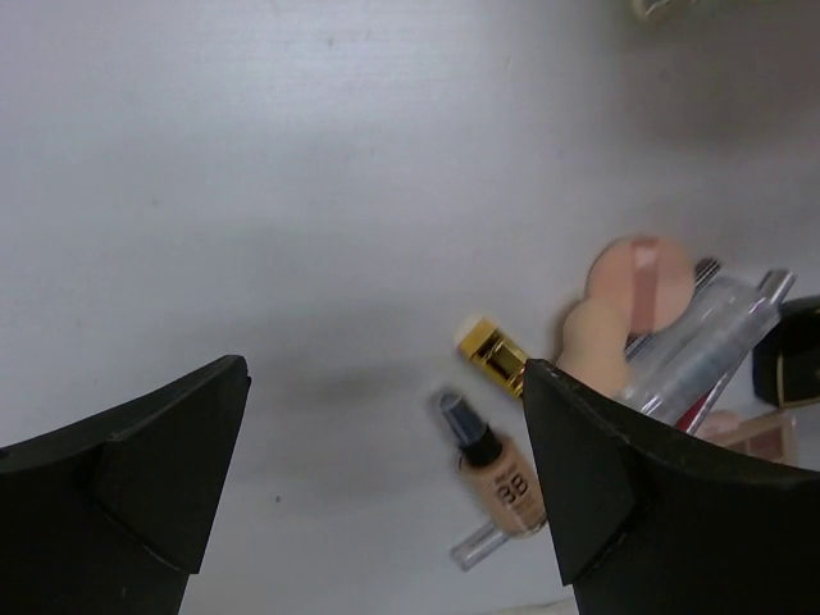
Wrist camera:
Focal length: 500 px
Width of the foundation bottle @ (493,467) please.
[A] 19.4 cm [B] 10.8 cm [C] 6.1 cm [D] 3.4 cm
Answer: [D] 3.4 cm
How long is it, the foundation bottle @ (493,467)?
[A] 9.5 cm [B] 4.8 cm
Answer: [A] 9.5 cm
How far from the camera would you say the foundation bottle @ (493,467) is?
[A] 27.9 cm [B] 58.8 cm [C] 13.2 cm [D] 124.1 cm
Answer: [A] 27.9 cm
